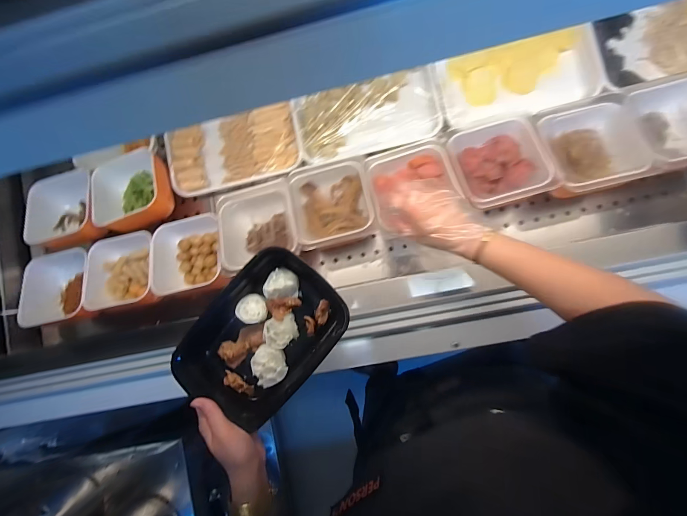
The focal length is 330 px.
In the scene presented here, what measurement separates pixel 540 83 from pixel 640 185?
0.283m

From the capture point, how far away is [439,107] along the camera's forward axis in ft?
2.197

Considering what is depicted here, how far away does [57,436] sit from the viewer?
2.067 ft

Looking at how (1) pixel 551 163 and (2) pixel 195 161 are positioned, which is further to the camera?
(2) pixel 195 161

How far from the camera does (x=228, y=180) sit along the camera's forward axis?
75.5cm

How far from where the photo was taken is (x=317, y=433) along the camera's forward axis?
5.112ft

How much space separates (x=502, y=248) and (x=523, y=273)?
0.037m

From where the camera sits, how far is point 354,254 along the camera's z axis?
2.329 feet

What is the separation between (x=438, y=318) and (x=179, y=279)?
0.548 metres

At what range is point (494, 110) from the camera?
2.221 ft

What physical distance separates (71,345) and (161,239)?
48.3 centimetres

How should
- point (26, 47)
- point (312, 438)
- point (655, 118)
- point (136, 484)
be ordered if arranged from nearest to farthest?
point (26, 47), point (655, 118), point (136, 484), point (312, 438)

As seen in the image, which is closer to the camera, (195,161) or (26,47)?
(26,47)

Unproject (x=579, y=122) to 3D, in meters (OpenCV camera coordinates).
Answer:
(0.441, -0.254, 0.624)

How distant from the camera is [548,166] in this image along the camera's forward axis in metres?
0.575

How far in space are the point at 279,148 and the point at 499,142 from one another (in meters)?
0.436

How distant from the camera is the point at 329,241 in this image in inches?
24.08

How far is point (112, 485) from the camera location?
0.664m

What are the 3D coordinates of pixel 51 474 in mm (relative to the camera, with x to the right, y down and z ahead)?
(-575, 426, 657)

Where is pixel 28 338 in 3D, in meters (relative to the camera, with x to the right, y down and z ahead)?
(-0.765, 0.196, 0.810)

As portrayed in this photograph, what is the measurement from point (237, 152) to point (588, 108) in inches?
27.52

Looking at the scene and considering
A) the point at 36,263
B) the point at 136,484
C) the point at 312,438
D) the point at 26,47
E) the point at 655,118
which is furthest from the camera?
the point at 312,438

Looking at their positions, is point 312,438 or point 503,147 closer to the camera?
point 503,147
